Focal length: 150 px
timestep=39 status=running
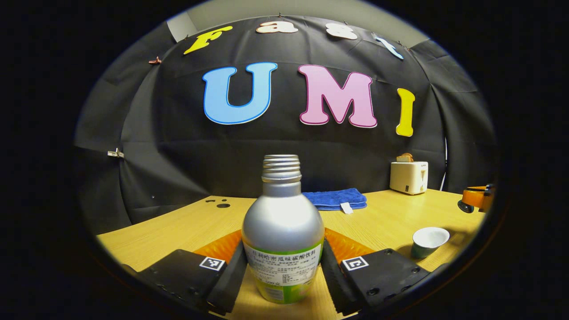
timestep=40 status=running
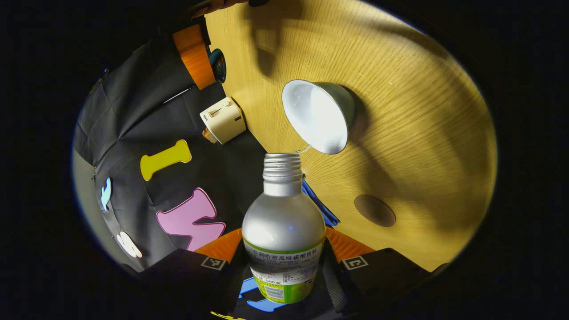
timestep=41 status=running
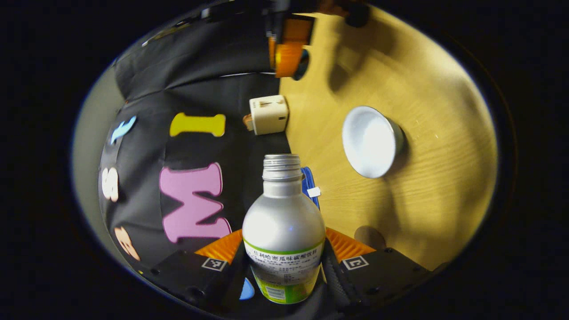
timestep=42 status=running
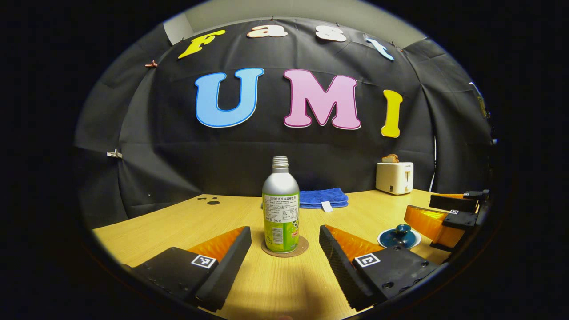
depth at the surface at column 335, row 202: 36.5 cm
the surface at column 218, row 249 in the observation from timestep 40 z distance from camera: 7.5 cm
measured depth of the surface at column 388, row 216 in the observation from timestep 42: 24.1 cm
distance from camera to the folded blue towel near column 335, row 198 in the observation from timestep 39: 37.4 cm
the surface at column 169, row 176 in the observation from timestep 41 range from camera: 32.9 cm
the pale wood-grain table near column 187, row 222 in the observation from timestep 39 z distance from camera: 24.8 cm
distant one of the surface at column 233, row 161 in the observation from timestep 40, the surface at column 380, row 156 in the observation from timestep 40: the surface at column 233, row 161 in the observation from timestep 40
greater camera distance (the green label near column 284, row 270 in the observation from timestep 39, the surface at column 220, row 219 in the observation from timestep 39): the surface at column 220, row 219 in the observation from timestep 39
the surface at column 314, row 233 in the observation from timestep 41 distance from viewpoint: 7.8 cm
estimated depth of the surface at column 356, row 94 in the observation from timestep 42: 40.2 cm
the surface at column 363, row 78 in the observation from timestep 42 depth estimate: 38.7 cm
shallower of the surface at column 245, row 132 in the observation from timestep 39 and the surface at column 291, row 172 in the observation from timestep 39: the surface at column 291, row 172 in the observation from timestep 39
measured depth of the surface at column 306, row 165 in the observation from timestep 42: 44.7 cm
